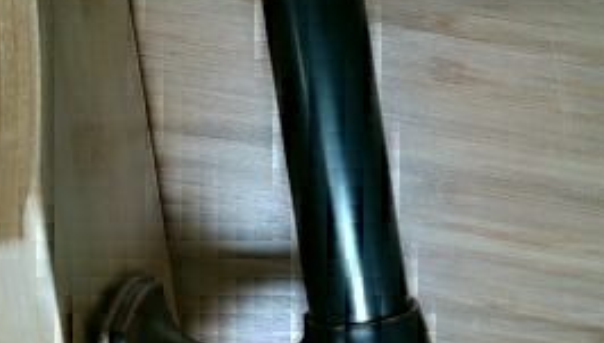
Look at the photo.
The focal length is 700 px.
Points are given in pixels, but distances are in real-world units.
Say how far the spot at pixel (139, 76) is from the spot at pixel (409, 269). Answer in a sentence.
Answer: The distance is about 4.0 in.
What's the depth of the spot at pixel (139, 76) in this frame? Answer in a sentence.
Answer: I'd say 8.2 in.
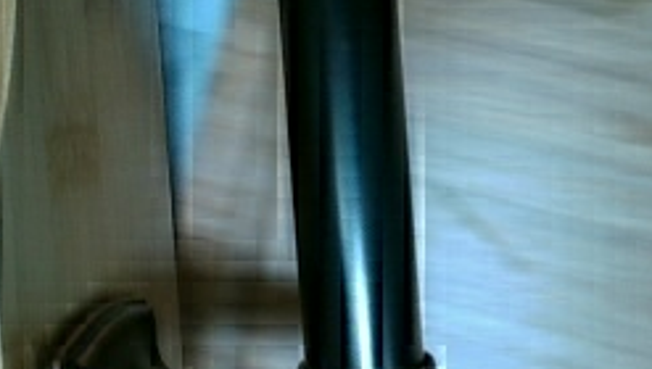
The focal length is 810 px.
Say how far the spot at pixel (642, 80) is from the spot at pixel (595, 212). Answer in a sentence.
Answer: The distance is about 1.4 in.
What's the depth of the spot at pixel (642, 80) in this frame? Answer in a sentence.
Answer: I'd say 8.2 in.
